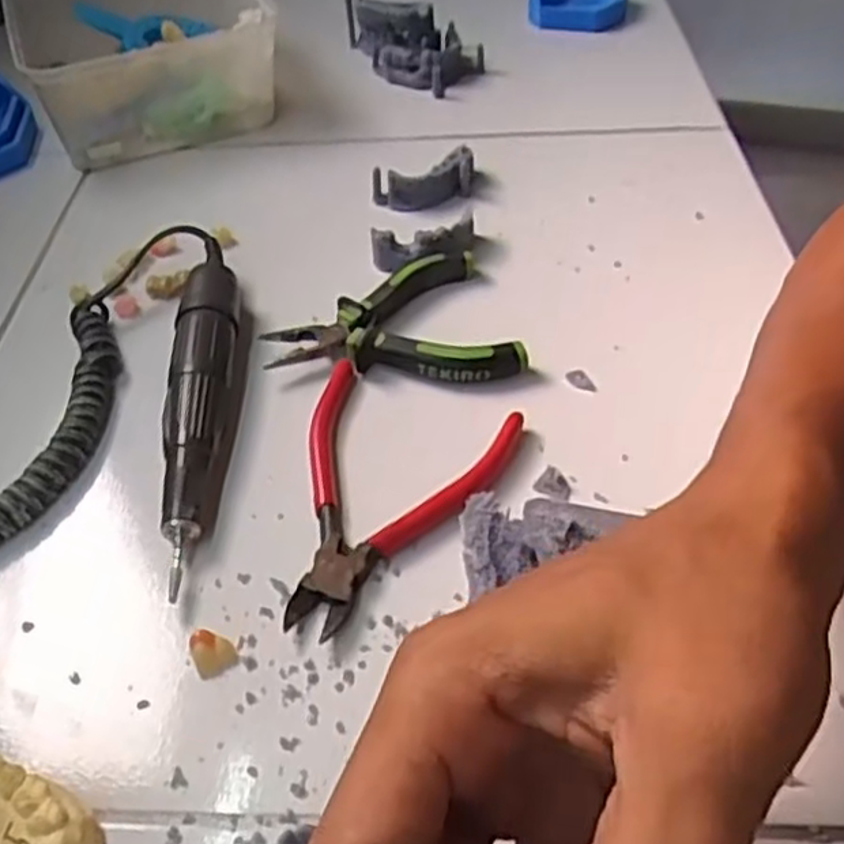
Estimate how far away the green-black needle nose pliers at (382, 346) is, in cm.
42.2
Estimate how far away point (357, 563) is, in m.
0.345
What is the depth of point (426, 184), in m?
0.506
